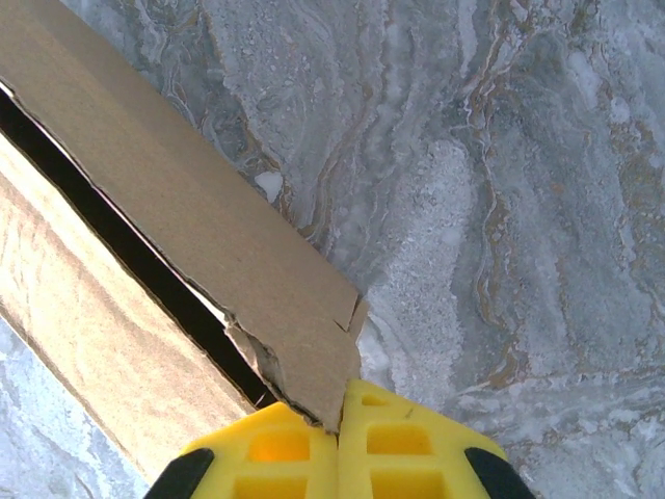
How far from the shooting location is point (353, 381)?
90mm

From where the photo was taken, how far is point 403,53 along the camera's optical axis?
10.86 inches

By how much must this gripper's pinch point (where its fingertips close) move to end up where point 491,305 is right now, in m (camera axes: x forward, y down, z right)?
(0.171, 0.001, 0.102)

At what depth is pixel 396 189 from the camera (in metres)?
0.272

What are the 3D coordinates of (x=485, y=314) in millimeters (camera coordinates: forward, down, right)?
(264, 42, 99)

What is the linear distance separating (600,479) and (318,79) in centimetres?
31.9

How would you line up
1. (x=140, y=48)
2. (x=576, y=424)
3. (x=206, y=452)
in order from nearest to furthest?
(x=206, y=452), (x=576, y=424), (x=140, y=48)

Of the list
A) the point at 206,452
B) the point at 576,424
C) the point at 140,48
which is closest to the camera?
the point at 206,452

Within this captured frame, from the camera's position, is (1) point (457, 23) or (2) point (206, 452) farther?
(1) point (457, 23)

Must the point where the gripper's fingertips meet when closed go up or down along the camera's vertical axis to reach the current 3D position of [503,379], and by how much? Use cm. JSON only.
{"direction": "down", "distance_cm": 4.9}

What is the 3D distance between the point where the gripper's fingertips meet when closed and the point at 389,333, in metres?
0.180

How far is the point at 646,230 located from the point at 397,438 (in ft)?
0.882

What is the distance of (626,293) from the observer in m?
0.257

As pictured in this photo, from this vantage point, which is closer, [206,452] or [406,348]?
[206,452]

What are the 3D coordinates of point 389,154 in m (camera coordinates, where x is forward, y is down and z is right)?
(0.274, -0.064, 0.037)

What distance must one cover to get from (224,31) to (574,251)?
28.2 centimetres

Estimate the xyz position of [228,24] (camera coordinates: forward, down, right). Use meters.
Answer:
(0.287, -0.161, -0.076)

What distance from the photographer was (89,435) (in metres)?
0.283

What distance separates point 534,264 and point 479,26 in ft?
0.538

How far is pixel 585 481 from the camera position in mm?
254

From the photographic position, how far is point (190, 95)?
0.944 feet

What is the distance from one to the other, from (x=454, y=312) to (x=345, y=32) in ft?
0.672

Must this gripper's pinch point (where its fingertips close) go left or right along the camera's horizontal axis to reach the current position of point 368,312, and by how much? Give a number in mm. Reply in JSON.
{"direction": "right", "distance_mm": 22}

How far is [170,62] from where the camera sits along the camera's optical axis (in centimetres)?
29.0

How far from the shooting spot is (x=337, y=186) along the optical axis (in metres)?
0.276

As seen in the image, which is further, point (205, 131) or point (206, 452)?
point (205, 131)

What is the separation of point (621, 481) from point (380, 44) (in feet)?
1.063
